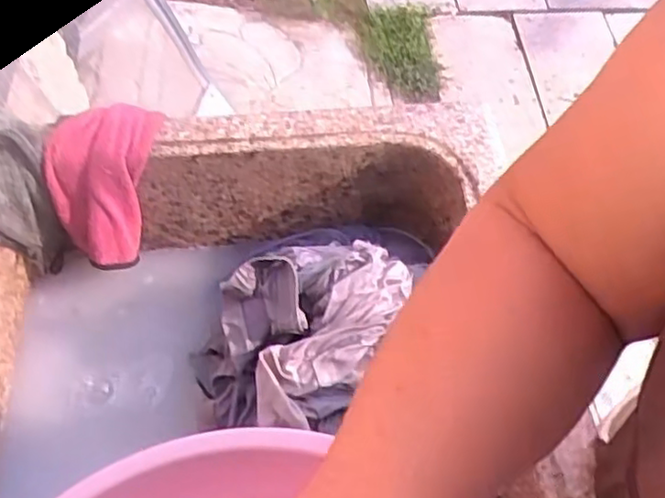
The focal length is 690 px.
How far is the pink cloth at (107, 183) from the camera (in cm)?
66.5
